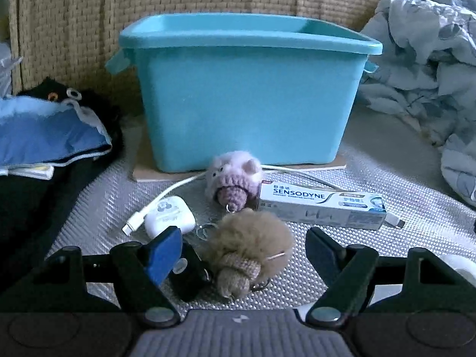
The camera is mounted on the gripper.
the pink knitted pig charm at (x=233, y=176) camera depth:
246 millimeters
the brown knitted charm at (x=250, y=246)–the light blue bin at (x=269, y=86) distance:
150 millimeters
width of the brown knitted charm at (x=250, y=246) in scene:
62 millimeters
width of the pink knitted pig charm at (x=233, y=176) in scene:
53 millimeters
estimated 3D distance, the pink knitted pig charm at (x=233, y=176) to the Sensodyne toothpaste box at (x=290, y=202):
54 millimeters
